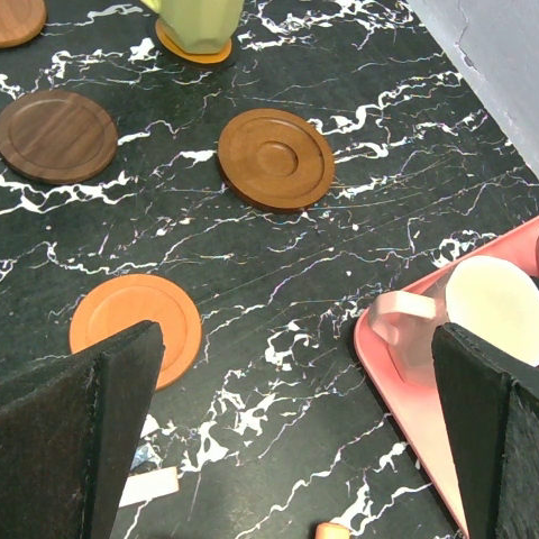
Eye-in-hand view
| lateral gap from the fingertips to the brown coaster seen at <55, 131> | 20.3cm left. |
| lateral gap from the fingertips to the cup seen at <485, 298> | 12.1cm right. |
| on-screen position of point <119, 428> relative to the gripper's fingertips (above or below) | Below. |
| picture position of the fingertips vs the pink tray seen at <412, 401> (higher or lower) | Higher. |
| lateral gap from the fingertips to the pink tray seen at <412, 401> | 8.6cm right. |
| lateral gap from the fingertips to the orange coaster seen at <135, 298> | 12.7cm left. |
